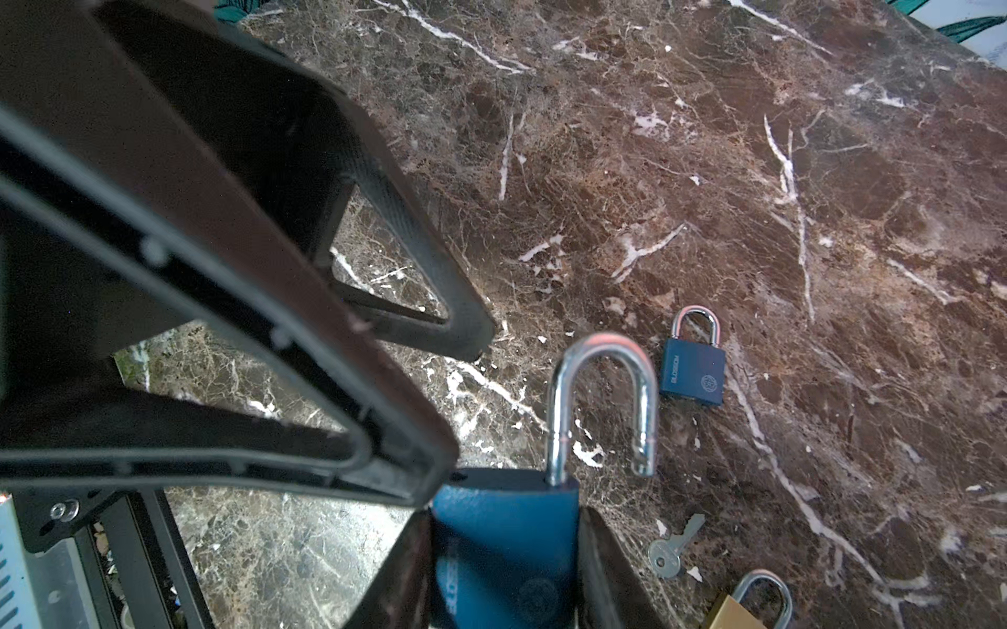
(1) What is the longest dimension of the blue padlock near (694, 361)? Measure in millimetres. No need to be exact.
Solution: 66mm
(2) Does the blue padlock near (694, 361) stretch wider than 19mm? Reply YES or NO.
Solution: YES
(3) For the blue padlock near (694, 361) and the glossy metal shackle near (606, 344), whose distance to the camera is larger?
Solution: the blue padlock
